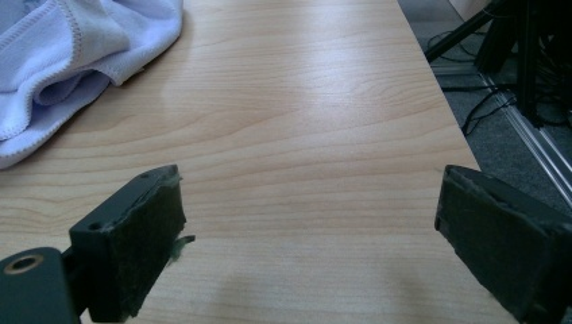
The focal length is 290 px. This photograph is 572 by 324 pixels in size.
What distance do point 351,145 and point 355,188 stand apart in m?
0.028

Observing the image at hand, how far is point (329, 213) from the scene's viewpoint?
0.131 metres

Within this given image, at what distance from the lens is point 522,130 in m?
1.143

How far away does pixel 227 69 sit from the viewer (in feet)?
0.705

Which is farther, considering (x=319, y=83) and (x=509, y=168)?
(x=509, y=168)

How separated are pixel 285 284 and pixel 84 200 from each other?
0.363 ft

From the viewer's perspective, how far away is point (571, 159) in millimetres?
1032

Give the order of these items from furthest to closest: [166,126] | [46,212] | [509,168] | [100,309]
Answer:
[509,168], [166,126], [46,212], [100,309]

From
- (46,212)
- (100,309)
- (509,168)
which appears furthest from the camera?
(509,168)

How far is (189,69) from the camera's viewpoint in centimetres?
22.0

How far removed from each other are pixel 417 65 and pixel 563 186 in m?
1.146

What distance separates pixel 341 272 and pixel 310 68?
0.144 meters

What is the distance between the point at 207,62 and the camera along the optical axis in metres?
0.224

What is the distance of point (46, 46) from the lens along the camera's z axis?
183 millimetres

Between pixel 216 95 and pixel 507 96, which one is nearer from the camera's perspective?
pixel 216 95

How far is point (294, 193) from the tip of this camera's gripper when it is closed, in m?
0.028

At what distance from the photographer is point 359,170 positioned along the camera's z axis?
0.145m

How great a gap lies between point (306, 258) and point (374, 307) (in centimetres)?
3.0

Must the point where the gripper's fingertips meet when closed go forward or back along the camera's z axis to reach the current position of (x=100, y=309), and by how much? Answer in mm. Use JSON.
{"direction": "back", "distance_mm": 49}

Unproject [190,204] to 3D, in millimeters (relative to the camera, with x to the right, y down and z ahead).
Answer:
(-45, 21, 140)

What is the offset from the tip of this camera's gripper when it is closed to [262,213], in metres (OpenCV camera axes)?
(-0.019, 0.017, 0.021)

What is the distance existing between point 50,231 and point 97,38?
0.378 feet

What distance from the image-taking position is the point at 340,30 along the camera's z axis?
240 millimetres

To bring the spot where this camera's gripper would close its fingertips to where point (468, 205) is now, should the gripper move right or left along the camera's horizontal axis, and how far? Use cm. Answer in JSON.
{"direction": "right", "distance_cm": 3.8}

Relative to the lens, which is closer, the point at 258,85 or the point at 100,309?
the point at 100,309

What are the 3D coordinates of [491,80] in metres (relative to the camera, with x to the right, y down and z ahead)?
(0.950, -0.375, 1.340)

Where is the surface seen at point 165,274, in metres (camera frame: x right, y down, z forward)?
(-0.049, 0.046, 0.118)
